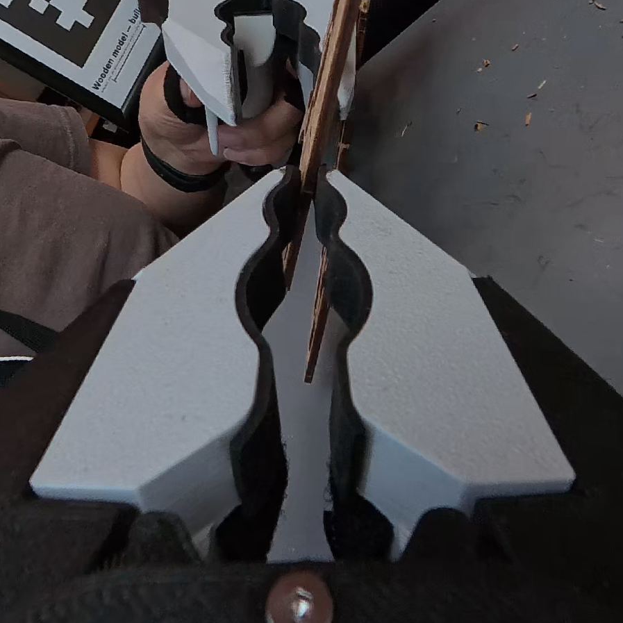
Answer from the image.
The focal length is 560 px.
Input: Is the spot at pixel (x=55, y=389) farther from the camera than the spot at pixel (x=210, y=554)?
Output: no
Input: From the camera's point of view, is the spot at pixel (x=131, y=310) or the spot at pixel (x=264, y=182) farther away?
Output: the spot at pixel (x=264, y=182)
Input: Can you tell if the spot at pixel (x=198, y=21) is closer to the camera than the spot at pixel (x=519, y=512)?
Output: no
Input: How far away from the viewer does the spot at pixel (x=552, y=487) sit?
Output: 6.9 centimetres
